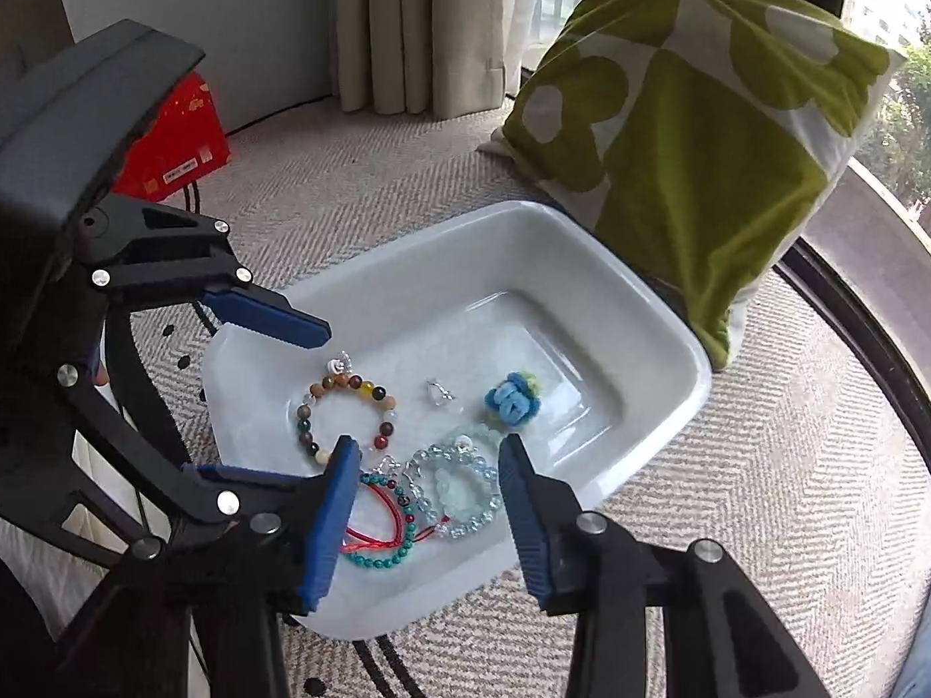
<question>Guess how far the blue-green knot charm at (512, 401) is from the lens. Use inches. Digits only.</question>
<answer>10.3</answer>
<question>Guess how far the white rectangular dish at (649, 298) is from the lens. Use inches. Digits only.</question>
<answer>9.7</answer>
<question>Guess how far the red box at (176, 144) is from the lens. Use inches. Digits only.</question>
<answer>17.5</answer>
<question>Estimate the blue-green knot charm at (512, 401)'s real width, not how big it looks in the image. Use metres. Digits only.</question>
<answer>0.033</answer>
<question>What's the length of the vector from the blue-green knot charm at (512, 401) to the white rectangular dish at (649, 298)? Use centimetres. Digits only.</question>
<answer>11.9</answer>
